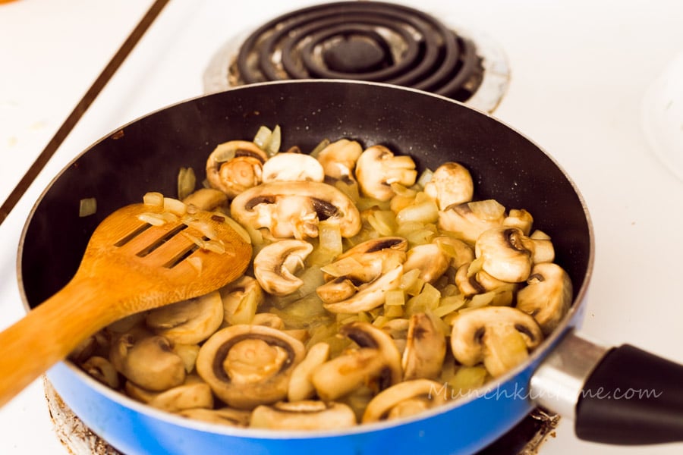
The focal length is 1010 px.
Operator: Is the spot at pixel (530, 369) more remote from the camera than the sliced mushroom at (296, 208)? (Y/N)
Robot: N
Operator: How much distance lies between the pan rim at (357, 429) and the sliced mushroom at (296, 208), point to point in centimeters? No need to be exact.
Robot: 18 cm
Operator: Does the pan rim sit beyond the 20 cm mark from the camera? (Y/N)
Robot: Y
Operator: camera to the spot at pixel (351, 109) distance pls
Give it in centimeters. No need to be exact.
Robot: 58 cm
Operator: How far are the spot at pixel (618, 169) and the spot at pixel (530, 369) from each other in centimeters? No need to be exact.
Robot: 22 cm
